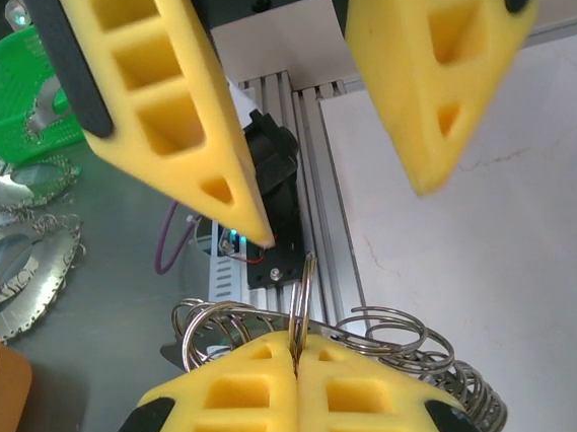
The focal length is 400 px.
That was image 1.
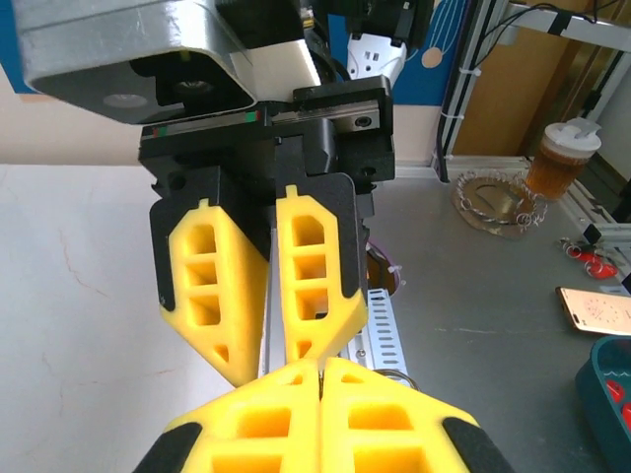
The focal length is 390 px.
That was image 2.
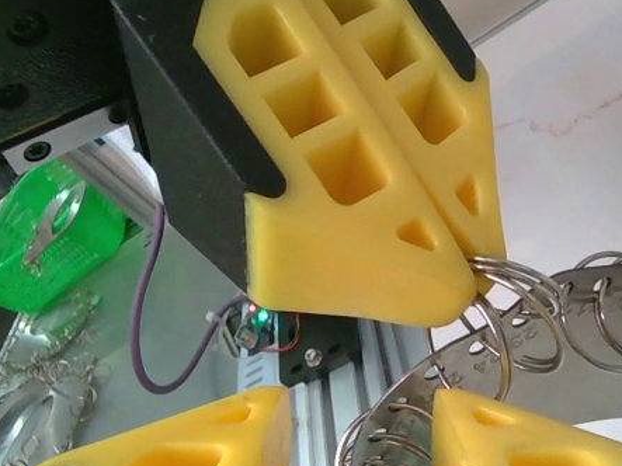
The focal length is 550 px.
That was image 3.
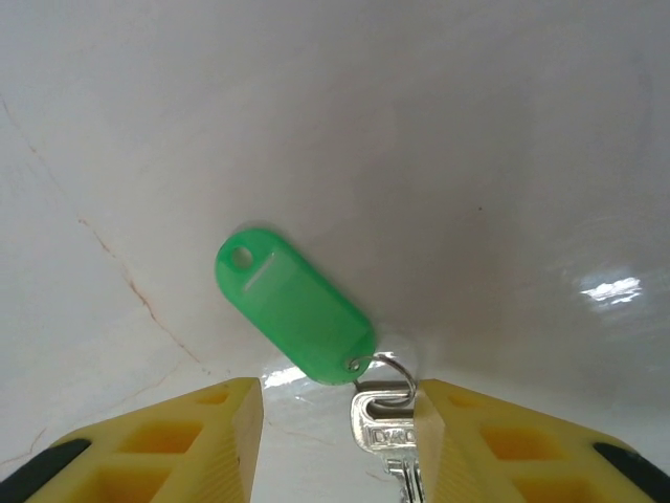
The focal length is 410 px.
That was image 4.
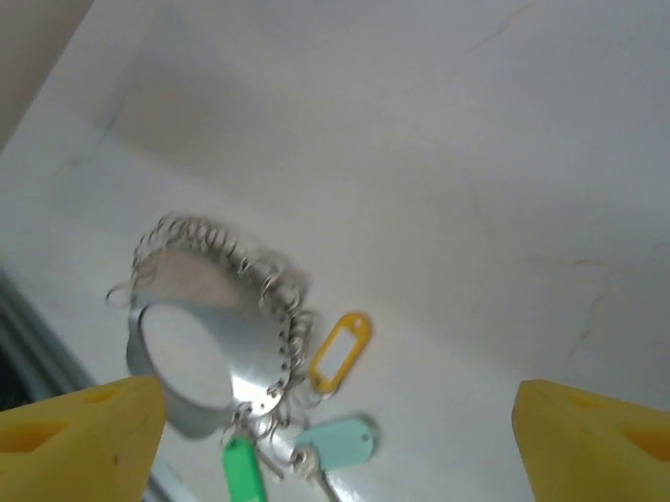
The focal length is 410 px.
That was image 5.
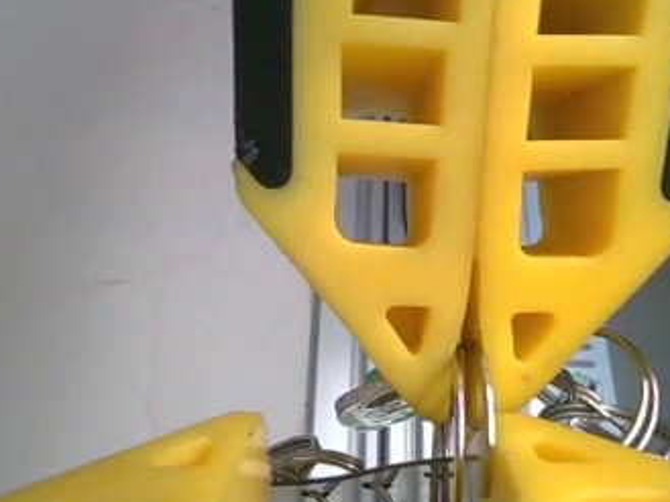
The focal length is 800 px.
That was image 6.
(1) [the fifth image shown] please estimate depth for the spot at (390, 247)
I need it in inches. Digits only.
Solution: 9.5
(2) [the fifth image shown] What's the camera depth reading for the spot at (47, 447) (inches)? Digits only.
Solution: 2.4
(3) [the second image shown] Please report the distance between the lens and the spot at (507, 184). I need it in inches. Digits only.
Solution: 30.1
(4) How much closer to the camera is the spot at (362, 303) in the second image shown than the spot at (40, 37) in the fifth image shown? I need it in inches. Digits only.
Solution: 18.8
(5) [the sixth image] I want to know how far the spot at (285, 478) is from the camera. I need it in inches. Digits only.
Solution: 16.7
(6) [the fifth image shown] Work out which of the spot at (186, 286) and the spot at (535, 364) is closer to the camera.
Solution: spot at (535, 364)
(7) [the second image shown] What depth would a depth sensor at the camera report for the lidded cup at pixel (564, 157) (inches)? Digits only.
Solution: 26.6
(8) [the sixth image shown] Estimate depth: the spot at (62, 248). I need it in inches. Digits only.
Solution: 19.6
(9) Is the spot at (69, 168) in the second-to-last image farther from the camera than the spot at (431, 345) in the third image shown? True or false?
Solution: True
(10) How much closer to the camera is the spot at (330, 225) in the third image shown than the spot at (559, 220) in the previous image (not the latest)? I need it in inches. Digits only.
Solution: 5.0
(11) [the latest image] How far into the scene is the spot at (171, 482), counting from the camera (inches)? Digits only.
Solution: 3.0
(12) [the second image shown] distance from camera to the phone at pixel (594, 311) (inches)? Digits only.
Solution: 21.3
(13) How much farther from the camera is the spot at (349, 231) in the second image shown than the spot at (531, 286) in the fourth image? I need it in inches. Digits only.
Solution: 1.2
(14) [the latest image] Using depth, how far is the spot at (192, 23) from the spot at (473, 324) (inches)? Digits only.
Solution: 21.7
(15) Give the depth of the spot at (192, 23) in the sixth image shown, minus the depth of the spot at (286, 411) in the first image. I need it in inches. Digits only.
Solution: 21.1
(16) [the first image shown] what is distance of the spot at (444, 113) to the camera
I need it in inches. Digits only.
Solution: 3.0
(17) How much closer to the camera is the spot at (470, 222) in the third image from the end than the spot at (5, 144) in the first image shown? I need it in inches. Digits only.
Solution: 22.9
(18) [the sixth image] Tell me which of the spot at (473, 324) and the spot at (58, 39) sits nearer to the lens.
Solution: spot at (473, 324)
